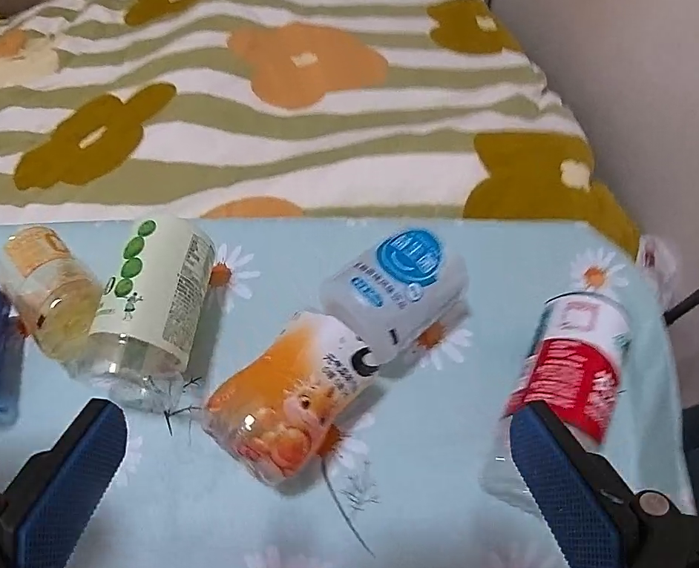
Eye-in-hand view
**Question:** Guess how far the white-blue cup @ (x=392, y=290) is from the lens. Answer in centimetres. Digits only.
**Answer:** 24.7

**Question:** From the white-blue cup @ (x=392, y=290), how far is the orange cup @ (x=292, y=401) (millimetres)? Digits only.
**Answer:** 80

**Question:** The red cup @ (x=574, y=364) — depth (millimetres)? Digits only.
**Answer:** 229

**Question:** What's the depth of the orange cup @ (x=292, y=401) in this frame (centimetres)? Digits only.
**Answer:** 21.4

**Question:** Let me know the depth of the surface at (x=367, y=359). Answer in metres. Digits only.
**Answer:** 0.237

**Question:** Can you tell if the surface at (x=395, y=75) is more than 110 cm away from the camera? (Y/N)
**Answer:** N

